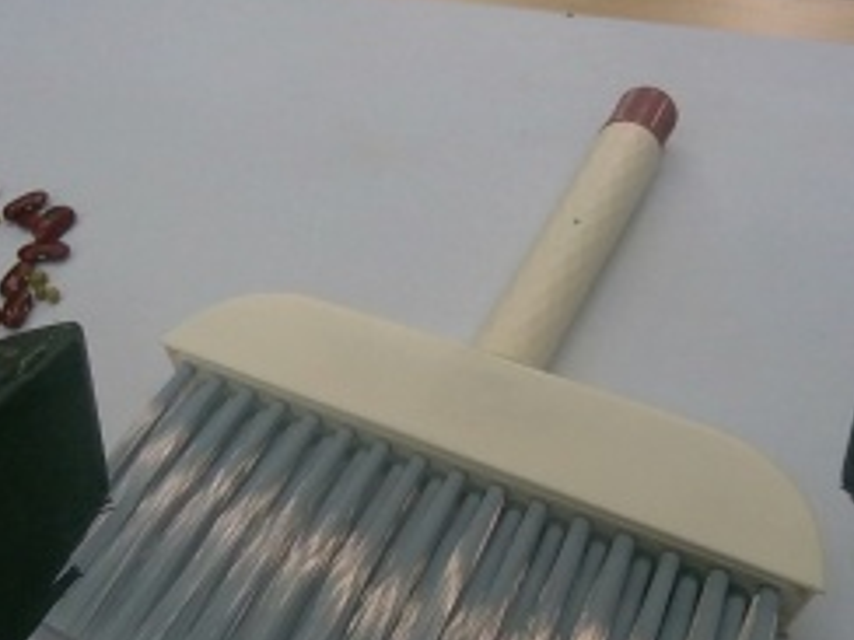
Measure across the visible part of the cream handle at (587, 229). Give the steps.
True span ≈ 2.1 cm
Opposite edges: (556, 211), (614, 244)
Apparent span = √((614 - 556)² + (244 - 211)²) = 67 px
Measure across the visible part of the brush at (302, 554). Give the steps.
True span ≈ 14.7 cm
Opposite edges: (65, 634), (699, 423)
Apparent span = √((699 - 65)² + (634 - 423)²) = 668 px
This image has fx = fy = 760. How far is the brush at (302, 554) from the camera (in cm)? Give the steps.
Depth = focal length × true span / apparent span = 760 × 14.7 / 668 = 16.7 cm
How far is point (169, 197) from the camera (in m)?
0.275
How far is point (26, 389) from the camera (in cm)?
7.4
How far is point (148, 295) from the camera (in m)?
0.240
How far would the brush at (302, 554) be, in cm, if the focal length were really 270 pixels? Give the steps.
Depth = focal length × true span / apparent span = 270 × 14.7 / 668 = 5.9 cm
